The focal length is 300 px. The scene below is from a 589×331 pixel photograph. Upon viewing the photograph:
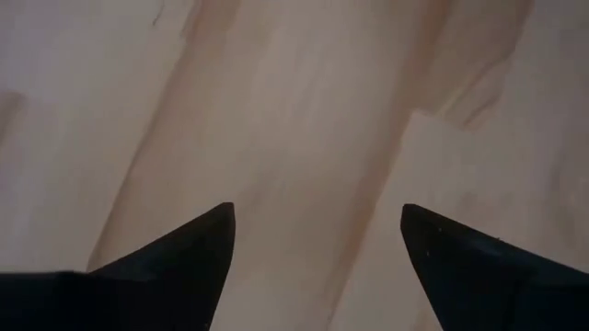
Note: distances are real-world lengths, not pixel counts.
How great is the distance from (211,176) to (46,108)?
0.102 m

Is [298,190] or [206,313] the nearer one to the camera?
[206,313]

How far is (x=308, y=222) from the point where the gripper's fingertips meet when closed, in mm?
67

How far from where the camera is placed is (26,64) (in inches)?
6.67

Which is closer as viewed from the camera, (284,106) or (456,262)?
(456,262)

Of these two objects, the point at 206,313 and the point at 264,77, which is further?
the point at 264,77

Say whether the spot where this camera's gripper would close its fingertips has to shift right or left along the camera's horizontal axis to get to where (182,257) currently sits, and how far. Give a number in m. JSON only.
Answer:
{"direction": "left", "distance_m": 0.035}

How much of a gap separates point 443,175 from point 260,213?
0.370 feet

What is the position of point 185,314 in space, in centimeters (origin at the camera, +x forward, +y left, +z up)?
(6.8, 2.6, -3.4)

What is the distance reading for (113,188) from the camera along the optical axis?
17.0 centimetres

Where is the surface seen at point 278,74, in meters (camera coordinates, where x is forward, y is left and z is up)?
(0.178, 0.011, 0.056)

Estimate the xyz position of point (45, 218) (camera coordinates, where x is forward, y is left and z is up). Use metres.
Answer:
(0.167, 0.142, -0.028)

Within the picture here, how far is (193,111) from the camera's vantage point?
17.4cm

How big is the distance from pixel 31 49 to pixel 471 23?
0.264m

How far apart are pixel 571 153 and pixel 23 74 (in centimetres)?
33.3

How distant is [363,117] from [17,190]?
203 mm

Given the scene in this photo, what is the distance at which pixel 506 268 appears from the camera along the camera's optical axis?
0.062m

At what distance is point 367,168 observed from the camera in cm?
17.9

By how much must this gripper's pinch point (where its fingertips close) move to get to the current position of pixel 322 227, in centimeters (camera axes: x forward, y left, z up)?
(6.6, -0.5, -1.6)

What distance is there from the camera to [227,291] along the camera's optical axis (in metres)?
0.172

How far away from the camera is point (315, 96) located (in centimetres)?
17.8

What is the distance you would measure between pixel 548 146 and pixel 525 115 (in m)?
0.024

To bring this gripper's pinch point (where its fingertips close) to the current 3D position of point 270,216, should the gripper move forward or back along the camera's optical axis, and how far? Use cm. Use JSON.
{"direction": "forward", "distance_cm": 6.5}

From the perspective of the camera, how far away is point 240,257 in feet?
0.566

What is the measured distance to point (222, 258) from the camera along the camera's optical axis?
0.091 m
